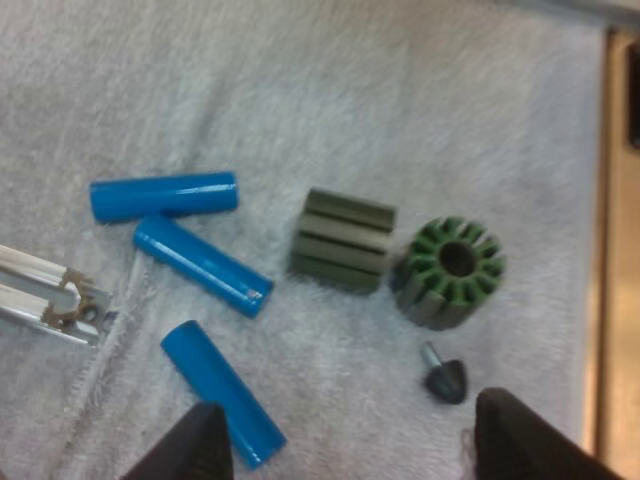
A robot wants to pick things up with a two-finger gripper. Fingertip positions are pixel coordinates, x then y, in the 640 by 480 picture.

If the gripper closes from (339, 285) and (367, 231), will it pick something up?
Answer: No

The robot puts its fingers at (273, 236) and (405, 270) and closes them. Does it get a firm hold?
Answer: No

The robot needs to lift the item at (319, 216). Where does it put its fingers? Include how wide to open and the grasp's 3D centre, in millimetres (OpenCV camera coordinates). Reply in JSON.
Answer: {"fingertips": [[329, 326], [347, 187]], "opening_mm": 72, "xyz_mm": [3, 1, 283]}

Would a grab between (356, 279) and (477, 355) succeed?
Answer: No

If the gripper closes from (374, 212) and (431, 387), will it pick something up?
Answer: No

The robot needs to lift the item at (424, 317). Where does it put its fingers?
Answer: [[382, 246], [496, 325]]

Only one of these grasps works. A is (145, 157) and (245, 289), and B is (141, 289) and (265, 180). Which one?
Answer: B

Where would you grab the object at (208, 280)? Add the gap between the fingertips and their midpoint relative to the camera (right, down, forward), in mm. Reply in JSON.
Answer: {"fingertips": [[149, 286], [246, 168]], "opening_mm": 75, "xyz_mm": [-62, -12, 287]}

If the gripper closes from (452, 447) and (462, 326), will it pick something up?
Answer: No

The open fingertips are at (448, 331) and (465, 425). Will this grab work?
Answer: No

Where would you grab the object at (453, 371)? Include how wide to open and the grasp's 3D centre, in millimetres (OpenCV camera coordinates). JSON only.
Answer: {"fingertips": [[406, 382], [478, 376]], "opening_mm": 33, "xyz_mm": [49, 57, 268]}

